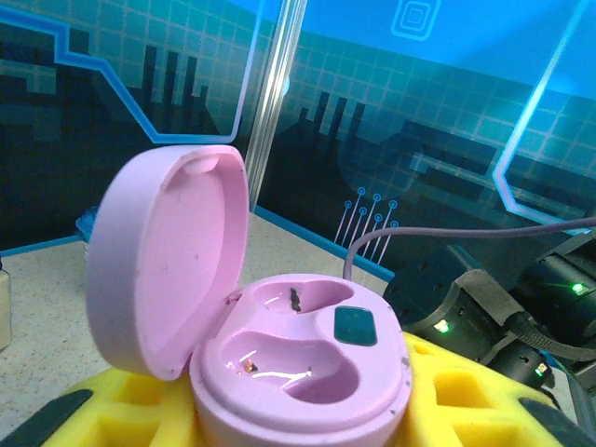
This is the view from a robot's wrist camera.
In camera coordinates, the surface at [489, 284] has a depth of 21.7cm.
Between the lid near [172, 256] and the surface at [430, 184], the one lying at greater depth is the surface at [430, 184].
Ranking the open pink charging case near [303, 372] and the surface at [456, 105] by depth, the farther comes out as the surface at [456, 105].
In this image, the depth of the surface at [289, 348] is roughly 6.8cm.
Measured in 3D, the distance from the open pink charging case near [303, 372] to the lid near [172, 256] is 3.3cm.
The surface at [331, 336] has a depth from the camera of 6.8cm.
